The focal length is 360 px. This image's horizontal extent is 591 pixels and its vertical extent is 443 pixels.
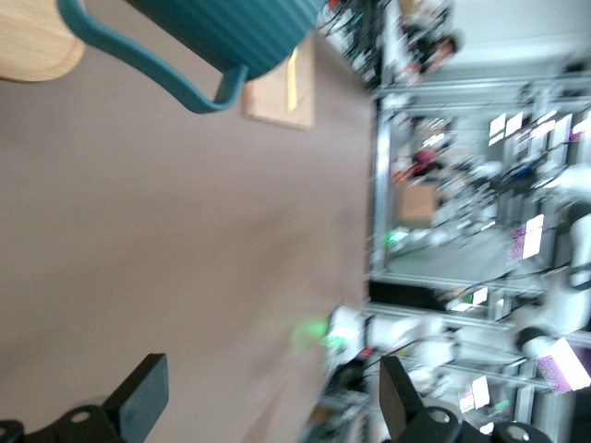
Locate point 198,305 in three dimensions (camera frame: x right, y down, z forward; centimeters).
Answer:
(-15.8, 12.6, 56.2)

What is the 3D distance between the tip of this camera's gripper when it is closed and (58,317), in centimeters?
28.6

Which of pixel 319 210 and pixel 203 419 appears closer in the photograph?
pixel 203 419

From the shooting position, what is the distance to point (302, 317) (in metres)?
1.070

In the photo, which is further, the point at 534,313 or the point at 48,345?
the point at 534,313

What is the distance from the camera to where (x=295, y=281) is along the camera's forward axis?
3.228 feet

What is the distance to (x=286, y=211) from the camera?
0.895 m

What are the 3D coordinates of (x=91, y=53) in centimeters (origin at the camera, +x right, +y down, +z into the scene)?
(-20.8, -17.4, 35.7)

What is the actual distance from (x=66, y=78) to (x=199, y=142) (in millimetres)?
216

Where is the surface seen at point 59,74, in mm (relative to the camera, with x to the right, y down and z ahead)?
(-217, -138, 322)

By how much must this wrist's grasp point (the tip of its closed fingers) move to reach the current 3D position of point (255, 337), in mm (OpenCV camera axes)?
(-82, 178, 603)

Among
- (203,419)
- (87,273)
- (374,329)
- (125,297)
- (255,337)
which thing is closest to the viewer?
(87,273)

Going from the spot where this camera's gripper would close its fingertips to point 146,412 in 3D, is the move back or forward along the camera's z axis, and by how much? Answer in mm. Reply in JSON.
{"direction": "back", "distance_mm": 36}

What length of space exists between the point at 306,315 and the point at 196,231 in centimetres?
65.2

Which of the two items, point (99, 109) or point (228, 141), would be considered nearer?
point (99, 109)

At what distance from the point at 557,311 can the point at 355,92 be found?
1.125 metres

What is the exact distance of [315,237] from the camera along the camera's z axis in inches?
44.94

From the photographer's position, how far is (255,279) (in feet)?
2.469

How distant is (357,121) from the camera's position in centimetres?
167.4

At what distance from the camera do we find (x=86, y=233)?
367 mm

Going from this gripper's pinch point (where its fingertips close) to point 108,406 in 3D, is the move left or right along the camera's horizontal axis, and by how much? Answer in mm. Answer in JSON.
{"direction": "left", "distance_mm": 51}

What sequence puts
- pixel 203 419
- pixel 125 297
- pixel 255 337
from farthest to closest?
1. pixel 255 337
2. pixel 203 419
3. pixel 125 297

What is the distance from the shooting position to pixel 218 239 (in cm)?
60.4

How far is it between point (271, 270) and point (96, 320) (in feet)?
1.553

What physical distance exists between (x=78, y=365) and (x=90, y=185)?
0.612 ft

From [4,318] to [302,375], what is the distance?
0.934 meters

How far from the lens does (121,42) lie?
5.15 inches
